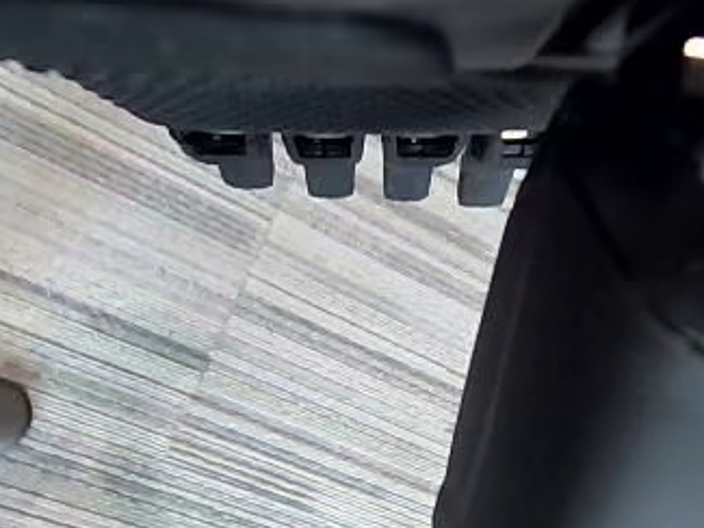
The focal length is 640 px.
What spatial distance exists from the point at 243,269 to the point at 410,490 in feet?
0.852

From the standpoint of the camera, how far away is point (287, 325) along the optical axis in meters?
0.580

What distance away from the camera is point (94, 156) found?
54.2 centimetres

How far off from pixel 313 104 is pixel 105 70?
0.067ft

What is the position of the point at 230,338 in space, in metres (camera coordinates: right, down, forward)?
(-0.106, 0.066, 0.564)

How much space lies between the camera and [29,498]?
51.0 centimetres

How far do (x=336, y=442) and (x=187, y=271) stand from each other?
0.203m

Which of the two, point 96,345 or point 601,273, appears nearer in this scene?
point 601,273

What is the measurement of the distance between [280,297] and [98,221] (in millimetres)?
162

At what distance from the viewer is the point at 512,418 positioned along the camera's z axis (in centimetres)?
5.5

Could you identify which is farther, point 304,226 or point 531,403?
point 304,226

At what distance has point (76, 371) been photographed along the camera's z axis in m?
0.527

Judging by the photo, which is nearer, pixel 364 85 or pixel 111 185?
pixel 364 85

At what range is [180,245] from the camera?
1.831 feet

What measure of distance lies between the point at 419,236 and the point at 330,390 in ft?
0.559

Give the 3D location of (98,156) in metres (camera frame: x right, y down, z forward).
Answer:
(-0.208, -0.087, 0.544)

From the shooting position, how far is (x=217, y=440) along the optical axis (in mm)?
555

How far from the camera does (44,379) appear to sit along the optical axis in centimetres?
52.0

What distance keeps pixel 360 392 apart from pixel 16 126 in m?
0.362

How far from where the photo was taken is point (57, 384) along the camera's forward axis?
0.522 meters

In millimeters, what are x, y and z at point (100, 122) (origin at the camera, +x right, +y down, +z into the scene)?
(-207, -116, 547)
